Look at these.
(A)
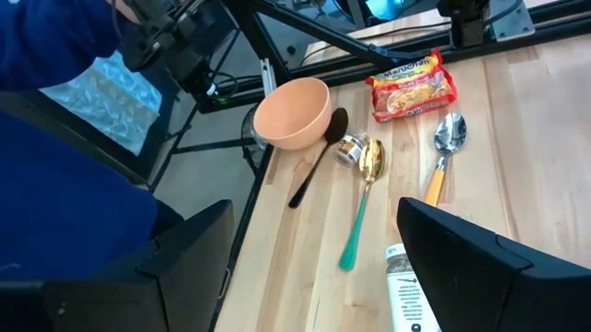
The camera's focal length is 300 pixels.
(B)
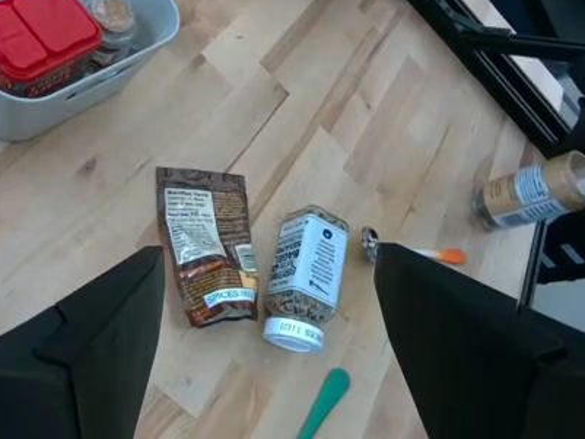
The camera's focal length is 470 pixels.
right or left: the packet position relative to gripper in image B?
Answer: left
